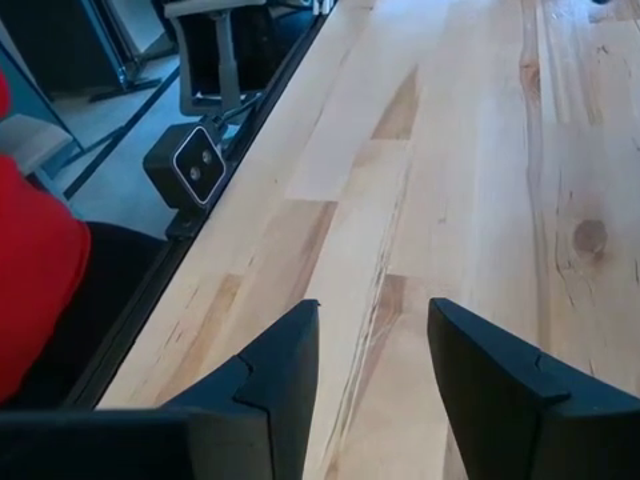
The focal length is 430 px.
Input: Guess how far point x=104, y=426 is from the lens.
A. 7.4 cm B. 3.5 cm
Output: B.
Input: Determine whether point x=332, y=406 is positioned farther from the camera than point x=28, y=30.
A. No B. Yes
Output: A.
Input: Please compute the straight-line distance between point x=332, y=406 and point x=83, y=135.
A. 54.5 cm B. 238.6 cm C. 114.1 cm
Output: B.
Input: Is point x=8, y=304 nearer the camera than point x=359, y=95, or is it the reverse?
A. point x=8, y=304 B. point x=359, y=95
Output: B.
